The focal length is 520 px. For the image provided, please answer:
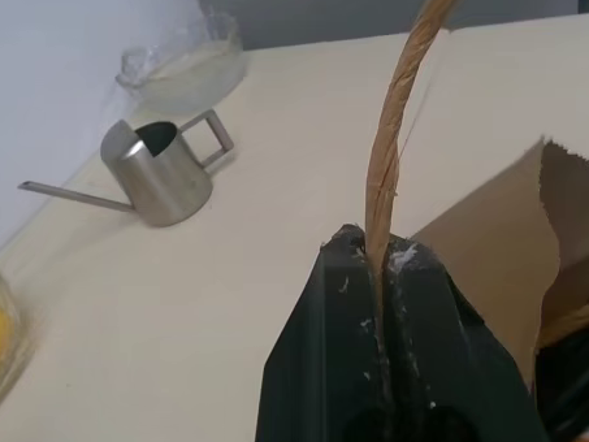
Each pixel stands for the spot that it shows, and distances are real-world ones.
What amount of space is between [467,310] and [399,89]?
4.1cm

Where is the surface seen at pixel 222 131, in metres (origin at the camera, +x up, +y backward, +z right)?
(0.094, -0.541, -0.074)

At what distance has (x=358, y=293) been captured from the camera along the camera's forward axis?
0.234ft

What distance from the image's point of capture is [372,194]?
91 mm

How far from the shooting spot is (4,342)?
0.43 meters

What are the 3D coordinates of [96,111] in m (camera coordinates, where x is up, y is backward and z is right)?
(0.151, -0.712, -0.270)

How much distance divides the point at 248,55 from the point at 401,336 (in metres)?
0.75

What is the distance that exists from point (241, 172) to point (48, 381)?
25.4cm

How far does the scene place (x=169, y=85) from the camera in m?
0.66

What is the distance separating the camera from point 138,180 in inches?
19.46

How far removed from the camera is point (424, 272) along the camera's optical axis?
74 mm

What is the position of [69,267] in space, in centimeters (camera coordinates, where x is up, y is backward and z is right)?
(-4.6, -52.0, -22.2)

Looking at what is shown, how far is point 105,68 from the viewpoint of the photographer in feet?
2.36

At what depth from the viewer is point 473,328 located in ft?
0.22

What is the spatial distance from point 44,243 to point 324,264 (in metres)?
0.56

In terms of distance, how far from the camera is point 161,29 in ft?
2.62

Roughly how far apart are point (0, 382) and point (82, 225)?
188 millimetres
